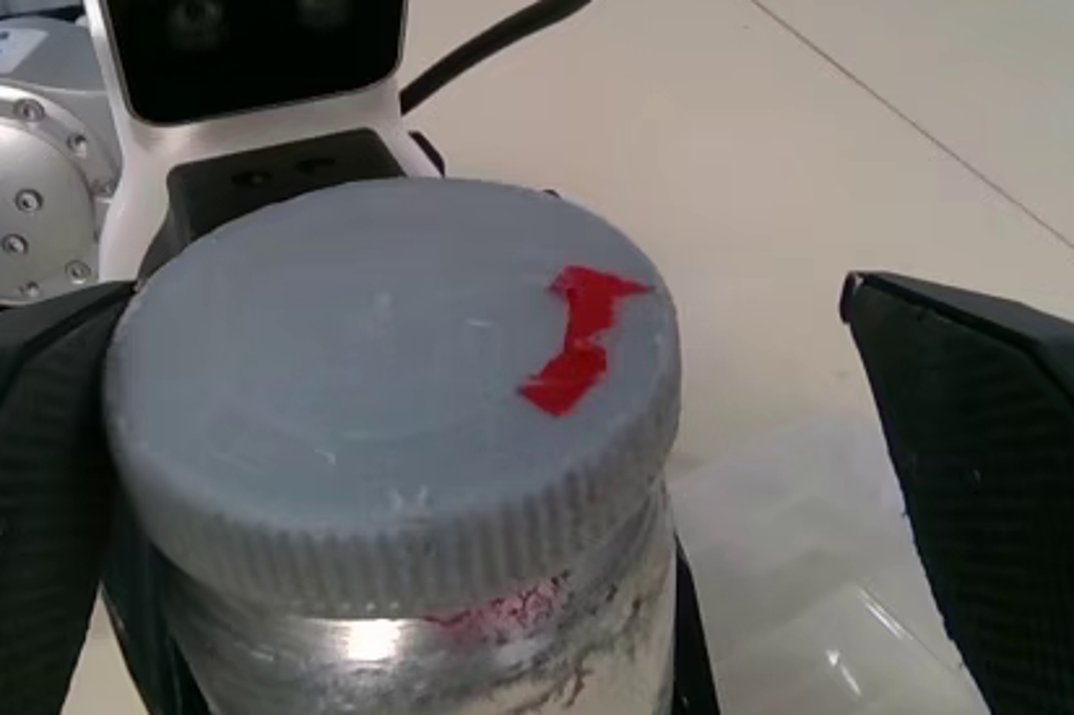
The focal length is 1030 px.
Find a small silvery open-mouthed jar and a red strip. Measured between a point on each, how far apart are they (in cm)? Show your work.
Small silvery open-mouthed jar: at (391, 399), depth ≈ 7.7 cm
Red strip: at (591, 295), depth ≈ 8.5 cm
Difference in the image plane ≈ 1.8 cm
Depth difference = 8.5 − 7.7 = 0.8 cm
Distance = √(difference in the image plane² + depth difference²) = √(1.8² + 0.8²) = 2.0 cm
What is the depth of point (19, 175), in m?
0.222
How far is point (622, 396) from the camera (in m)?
0.075
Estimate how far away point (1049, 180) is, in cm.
42.1
